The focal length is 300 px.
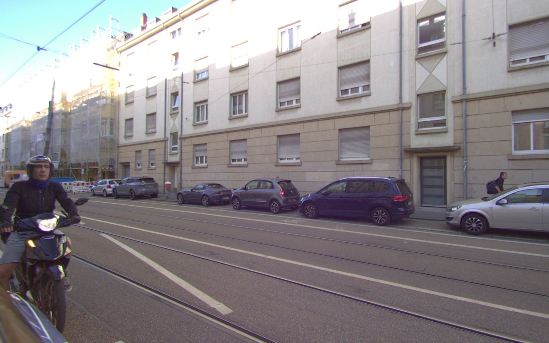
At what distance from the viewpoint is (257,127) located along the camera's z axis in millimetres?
19034

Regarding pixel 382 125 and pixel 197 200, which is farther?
pixel 197 200

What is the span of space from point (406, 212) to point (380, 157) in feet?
15.5

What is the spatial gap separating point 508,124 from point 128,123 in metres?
30.6

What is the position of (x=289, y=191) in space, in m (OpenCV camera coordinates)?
(0.70, 0.91, 13.67)

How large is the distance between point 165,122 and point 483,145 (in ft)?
74.5

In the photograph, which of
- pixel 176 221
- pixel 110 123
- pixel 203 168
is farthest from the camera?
pixel 110 123

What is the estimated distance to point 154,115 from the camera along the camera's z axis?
1079 inches

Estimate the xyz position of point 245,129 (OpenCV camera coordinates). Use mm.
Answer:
(-1938, -2698, 19735)

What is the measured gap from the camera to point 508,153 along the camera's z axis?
11.3 metres

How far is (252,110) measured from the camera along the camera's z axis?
19.5 meters

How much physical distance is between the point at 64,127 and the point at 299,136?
3733cm

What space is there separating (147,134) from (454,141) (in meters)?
24.5

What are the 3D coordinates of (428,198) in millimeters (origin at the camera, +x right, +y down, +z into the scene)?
(6918, 1192, 13427)

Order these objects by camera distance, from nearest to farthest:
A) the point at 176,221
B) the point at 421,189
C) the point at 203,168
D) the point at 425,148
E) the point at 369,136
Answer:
the point at 176,221
the point at 425,148
the point at 421,189
the point at 369,136
the point at 203,168

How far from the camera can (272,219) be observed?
36.8 feet

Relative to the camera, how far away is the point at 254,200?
14165mm

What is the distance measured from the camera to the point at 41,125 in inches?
1650

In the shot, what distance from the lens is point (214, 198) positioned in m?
16.2

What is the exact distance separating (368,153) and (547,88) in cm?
685

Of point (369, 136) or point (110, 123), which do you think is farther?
point (110, 123)

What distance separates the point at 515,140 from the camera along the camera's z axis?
1138 cm
